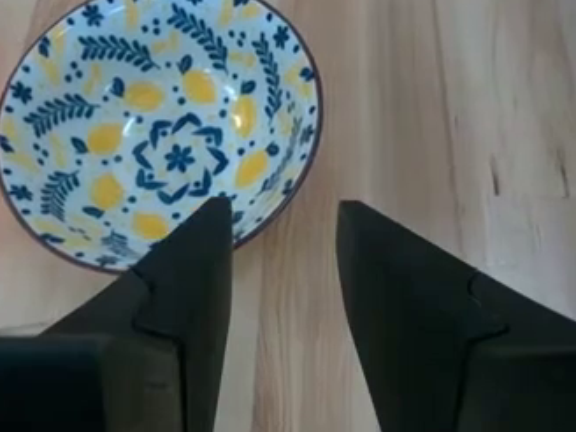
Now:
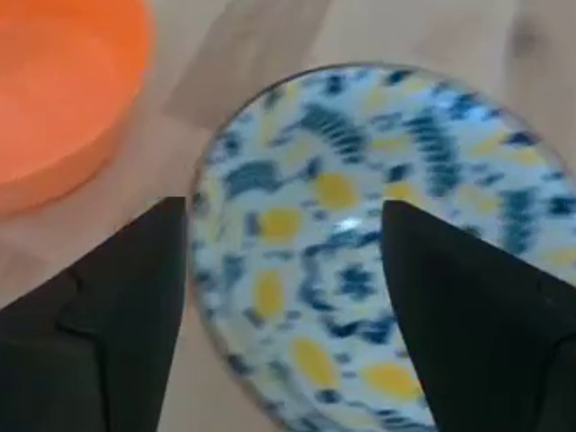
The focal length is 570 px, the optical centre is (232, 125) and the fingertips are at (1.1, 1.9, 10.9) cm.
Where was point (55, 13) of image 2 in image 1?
out of view
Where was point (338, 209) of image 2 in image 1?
[152, 109]
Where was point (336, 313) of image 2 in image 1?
[166, 186]
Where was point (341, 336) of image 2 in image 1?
[173, 201]
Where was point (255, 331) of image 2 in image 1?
[97, 220]
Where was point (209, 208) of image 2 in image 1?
[16, 143]
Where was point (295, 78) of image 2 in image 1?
[58, 23]
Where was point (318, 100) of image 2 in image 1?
[90, 32]
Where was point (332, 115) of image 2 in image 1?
[108, 38]
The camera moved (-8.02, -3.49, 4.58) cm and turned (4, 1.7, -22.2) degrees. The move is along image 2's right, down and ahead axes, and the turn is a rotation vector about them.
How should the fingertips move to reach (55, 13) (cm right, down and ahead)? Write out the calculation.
Match in image 1: out of view, so can't triangulate
Estimated depth ≈ 25.4 cm
Right of the camera = (x - centre x) × depth / focal length = (55 - 232) × 25.4 / 570 = -7.9 cm
Down from the camera = (y - centre y) × depth / focal length = (13 - 125) × 25.4 / 570 = -5.0 cm
Offset = (right, down, depth) - fingertips = (-7.9, -5.0, 25.4) - (1.1, 1.9, 10.9) = (-9.0, -6.9, 14.5) cm
Would closing now pinch that exact spot? no
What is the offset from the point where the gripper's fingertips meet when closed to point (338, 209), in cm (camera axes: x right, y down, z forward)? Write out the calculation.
Match in image 1: (152, 109)
Lens distortion: small
Without the rotation = (152, 109) rotated by (-4, -1.7, 22.2) degrees = (140, 115)
Disparity in x = 140 - 338 = -198 px
Pixels from centre = 140 - 232 = -92 px
Depth = (focal length × move right - pixels from centre × move ahead) / disparity = (570 × (-8.02) - (-92) × 4.58) / (-198) = (-4571.4 - (-421.36)) / (-198) = -4150.04 / (-198) = 21.0 cm
Right of the camera = (x - centre x) × depth / focal length = (338 - 232) × 21.0 / 570 = 3.9 cm
Down from the camera = (y - centre y) × depth / focal length = (209 - 125) × 21.0 / 570 = 3.1 cm
Offset = (right, down, depth) - fingertips = (3.9, 3.1, 21.0) - (1.1, 1.9, 10.9) = (2.8, 1.2, 10.1) cm
Would closing now pinch that exact spot? no
